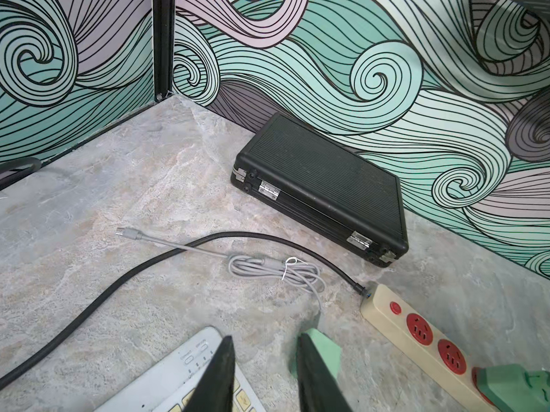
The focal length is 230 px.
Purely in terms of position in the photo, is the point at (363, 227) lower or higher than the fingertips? Higher.
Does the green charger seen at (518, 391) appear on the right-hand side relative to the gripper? Yes.
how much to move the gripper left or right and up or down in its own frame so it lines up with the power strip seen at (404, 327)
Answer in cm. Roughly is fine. right: 18, down: 17
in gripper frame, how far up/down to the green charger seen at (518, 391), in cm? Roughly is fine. down: 18
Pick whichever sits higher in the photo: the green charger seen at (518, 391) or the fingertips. The fingertips.
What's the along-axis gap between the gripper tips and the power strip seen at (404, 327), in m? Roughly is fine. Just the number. 0.14
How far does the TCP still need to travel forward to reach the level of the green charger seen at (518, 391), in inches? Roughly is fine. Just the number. 3
